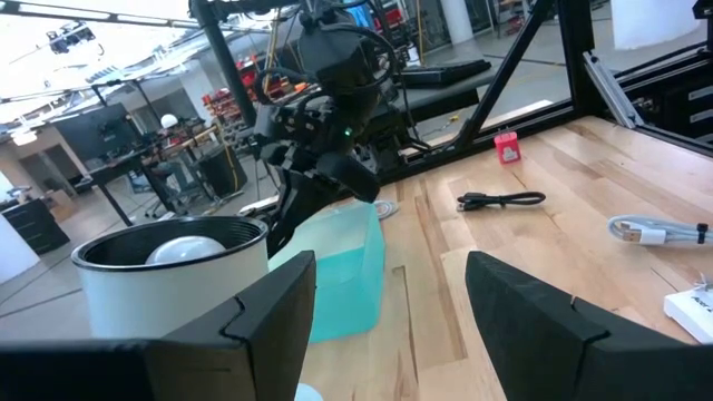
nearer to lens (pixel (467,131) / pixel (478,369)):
pixel (478,369)
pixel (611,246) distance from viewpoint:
38.3 cm
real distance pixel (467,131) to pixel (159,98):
402.8 cm
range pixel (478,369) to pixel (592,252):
18.7 cm
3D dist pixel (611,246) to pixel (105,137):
390.7 cm
